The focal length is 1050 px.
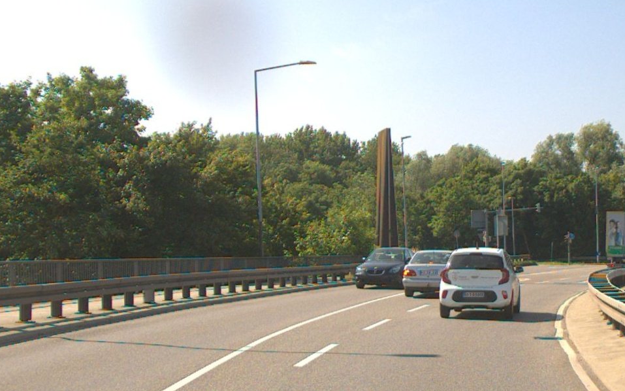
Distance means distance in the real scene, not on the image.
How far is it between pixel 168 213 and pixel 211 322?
23.4m

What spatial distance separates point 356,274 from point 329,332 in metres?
27.2

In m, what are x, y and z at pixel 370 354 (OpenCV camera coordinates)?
(0.84, 2.20, 15.26)

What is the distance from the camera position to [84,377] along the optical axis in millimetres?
12585

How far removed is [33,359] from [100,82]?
3450 centimetres

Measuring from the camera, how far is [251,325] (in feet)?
68.3

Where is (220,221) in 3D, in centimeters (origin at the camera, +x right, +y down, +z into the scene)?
(-380, 103, 4426)

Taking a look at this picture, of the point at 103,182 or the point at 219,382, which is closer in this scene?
the point at 219,382

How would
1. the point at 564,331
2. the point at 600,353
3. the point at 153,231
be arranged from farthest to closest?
the point at 153,231 → the point at 564,331 → the point at 600,353

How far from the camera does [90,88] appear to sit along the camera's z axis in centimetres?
4739

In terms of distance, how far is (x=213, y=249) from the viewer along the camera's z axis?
4333cm

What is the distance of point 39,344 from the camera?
17.0m

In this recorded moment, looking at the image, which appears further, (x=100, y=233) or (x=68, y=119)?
(x=68, y=119)

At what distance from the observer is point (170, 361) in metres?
14.4

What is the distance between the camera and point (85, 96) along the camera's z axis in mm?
46874

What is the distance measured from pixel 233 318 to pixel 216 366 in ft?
30.1

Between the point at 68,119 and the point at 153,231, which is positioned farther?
the point at 68,119

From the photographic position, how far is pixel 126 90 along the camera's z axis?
156 ft

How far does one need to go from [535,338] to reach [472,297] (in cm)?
402

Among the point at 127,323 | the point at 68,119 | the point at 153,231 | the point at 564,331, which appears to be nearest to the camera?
the point at 564,331

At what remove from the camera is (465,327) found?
20.8 metres

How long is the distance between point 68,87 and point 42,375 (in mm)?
34865

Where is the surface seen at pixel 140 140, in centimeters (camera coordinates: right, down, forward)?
(-748, -224, 4719)
